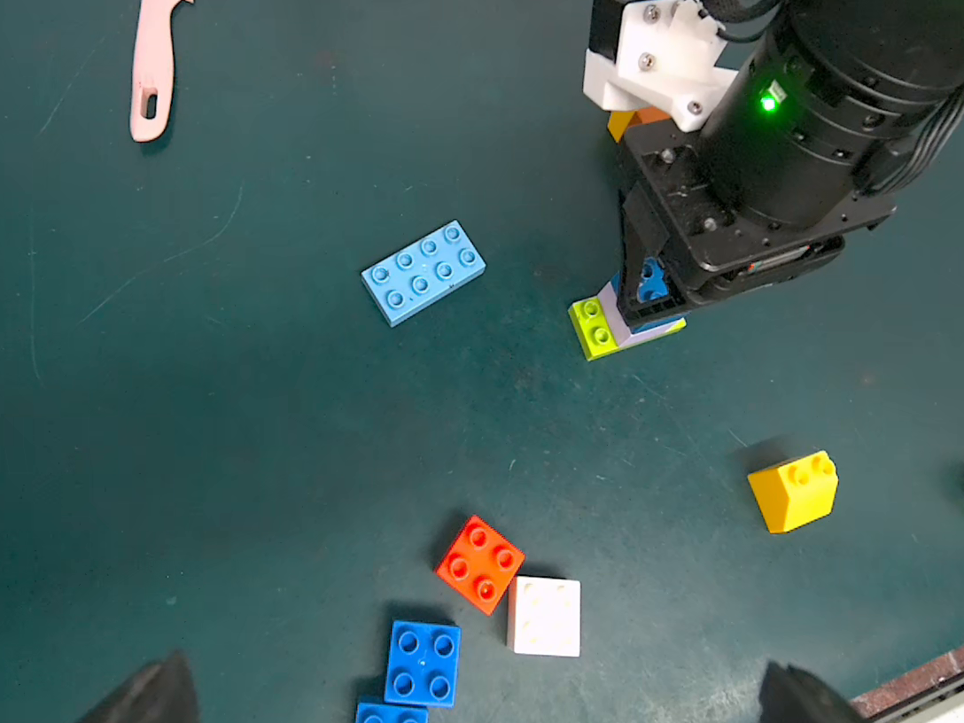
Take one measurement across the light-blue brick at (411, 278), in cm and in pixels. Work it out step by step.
Actual span ≈ 6.2 cm
Opposite edges: (376, 301), (472, 242)
Span in the image = √((472 - 376)² + (301 - 242)²) = 113 px
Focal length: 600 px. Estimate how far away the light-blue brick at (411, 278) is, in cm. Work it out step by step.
Depth = focal length × actual span / span in the image = 600 × 6.2 / 113 = 32.9 cm
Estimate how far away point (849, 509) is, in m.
0.334
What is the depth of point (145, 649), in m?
0.266
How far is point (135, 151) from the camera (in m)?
0.329
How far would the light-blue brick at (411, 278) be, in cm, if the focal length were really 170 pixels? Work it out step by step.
Depth = focal length × actual span / span in the image = 170 × 6.2 / 113 = 9.3 cm
